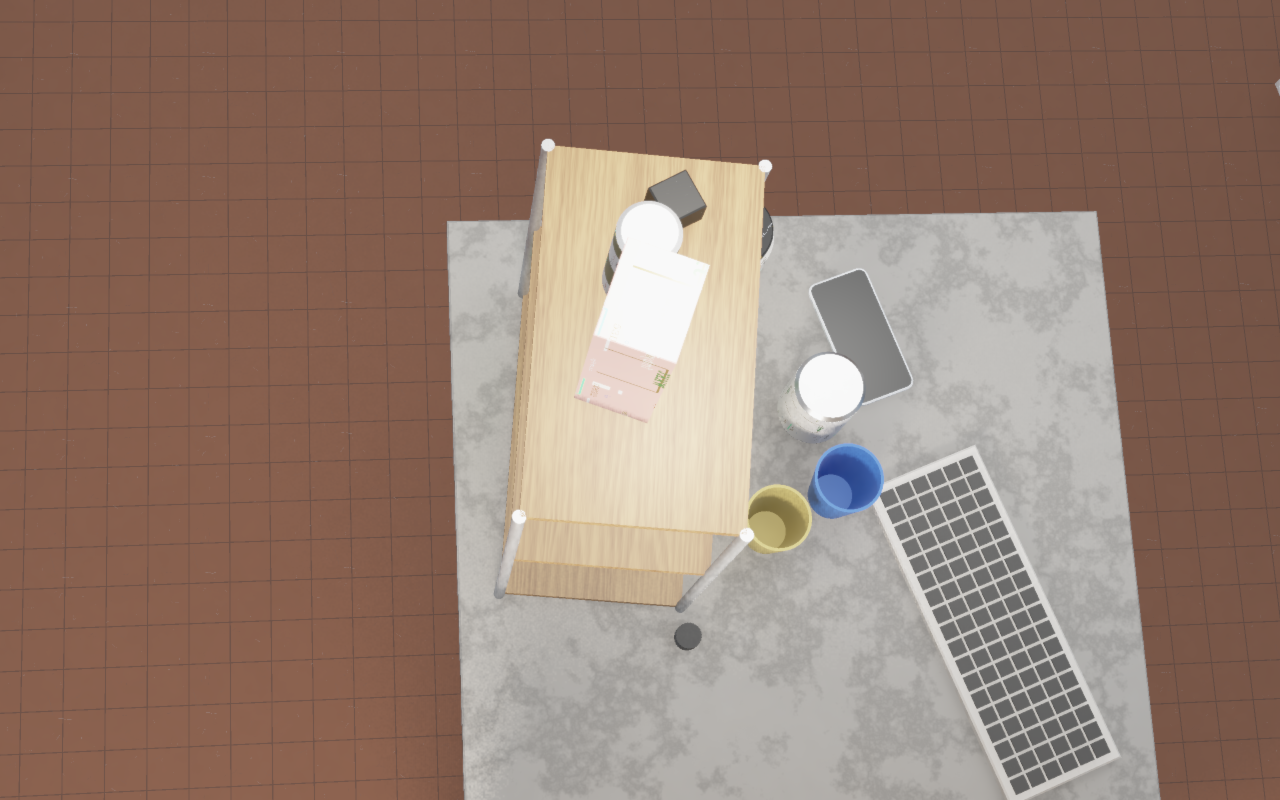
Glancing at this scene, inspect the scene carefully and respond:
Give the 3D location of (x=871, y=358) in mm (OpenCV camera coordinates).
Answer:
(249, -45, 2172)

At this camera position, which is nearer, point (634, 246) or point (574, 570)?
point (634, 246)

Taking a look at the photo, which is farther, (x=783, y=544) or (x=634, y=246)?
(x=783, y=544)

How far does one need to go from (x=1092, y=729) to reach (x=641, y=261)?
0.88 metres

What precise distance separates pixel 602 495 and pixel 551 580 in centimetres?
43.4

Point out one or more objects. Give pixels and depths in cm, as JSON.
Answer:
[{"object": "can", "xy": [821, 397], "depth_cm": 204.9}, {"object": "cube", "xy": [679, 197], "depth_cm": 168.9}]

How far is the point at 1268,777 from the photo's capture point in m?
3.03

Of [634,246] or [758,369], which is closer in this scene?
[634,246]

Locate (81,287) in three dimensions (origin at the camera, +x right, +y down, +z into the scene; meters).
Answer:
(-0.833, -0.168, 3.012)

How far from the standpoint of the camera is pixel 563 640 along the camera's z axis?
2074 mm

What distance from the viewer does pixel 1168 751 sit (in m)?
3.02

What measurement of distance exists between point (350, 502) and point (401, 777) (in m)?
0.41

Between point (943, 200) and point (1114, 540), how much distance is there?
3.704 ft

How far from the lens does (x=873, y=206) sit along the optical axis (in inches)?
124.97

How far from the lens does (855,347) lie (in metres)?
2.17

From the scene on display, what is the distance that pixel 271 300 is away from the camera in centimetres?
303.7

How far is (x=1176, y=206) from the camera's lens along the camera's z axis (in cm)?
322.9

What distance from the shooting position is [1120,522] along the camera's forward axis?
2.17 metres
